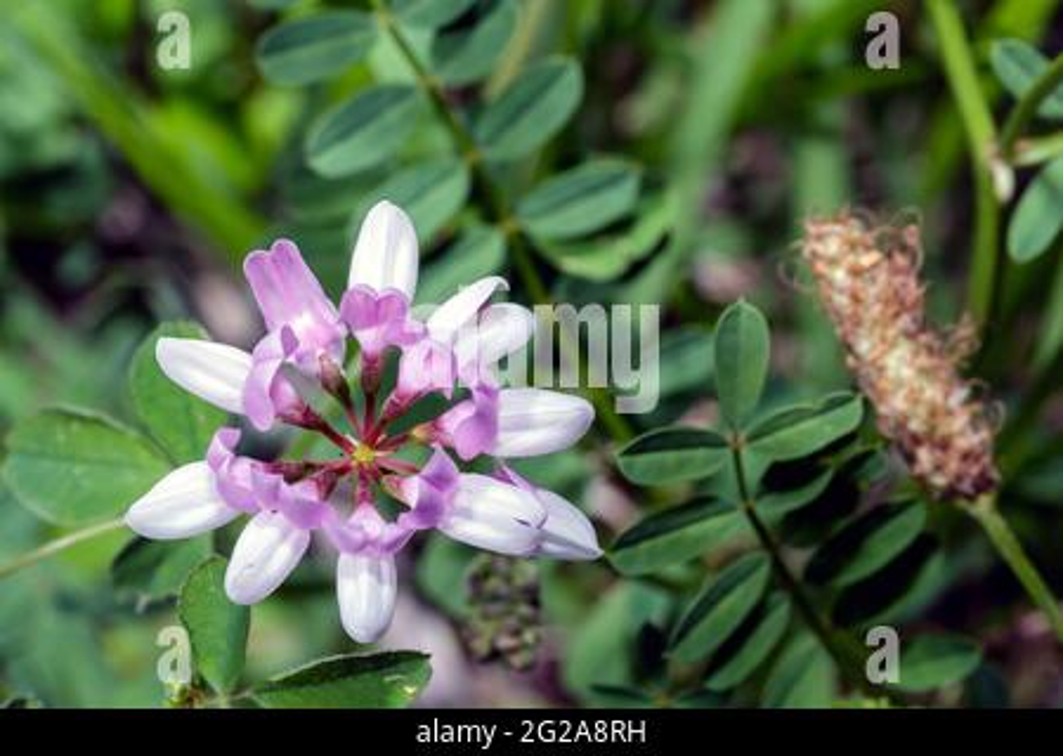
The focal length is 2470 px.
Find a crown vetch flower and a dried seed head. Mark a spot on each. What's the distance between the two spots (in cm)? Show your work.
Crown vetch flower: pixel (367, 433), depth: about 16.2 cm
Dried seed head: pixel (903, 353), depth: about 17.6 cm
Gap across the image: about 3.8 cm
Depth gap = 17.6 - 16.2 = 1.4 cm
Straight-line distance = sqrt(gap across the image^2 + depth gap^2) = sqrt(3.8^2 + 1.4^2) = 4.0 cm
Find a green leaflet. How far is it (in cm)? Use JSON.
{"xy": [350, 683], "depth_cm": 16.4}
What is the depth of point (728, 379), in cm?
17.5
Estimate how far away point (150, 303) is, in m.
0.240
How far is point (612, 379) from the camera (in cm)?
19.5
